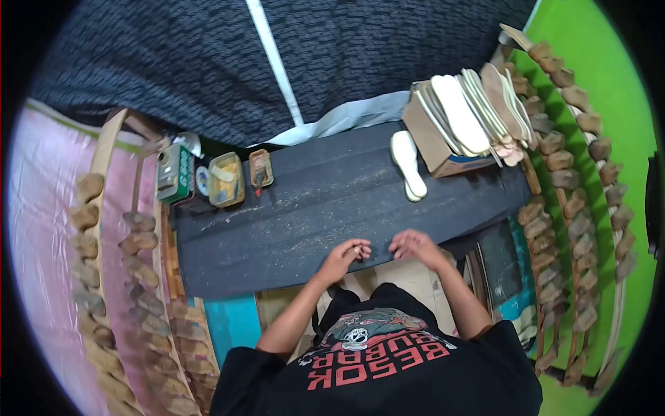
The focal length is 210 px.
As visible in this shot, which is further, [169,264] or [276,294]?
[276,294]

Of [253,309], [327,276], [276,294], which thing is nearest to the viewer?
[327,276]

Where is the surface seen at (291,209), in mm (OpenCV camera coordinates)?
(-150, 12, 688)

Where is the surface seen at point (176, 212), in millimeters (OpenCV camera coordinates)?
(-680, 31, 709)

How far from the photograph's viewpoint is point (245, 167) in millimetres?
709

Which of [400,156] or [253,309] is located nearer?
[400,156]

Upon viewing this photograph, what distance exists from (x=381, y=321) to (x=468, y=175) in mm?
606

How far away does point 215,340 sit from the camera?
782 millimetres

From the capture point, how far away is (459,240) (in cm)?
113.0

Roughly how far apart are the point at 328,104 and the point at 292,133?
18.2cm

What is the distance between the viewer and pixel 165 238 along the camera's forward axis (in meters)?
0.660

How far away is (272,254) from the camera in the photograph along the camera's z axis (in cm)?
64.0

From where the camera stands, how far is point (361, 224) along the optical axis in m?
0.647

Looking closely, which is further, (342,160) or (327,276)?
(342,160)

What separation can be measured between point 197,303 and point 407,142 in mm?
978

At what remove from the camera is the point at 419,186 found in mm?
638

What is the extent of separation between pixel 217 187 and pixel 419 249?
2.252ft

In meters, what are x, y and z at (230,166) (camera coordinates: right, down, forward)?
(-0.393, -0.146, 0.706)

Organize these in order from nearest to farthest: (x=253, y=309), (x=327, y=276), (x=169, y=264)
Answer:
(x=327, y=276) < (x=169, y=264) < (x=253, y=309)

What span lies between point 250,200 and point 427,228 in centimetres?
60.8

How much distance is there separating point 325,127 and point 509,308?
1.310 meters

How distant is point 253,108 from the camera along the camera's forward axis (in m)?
0.665

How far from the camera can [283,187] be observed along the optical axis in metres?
0.714
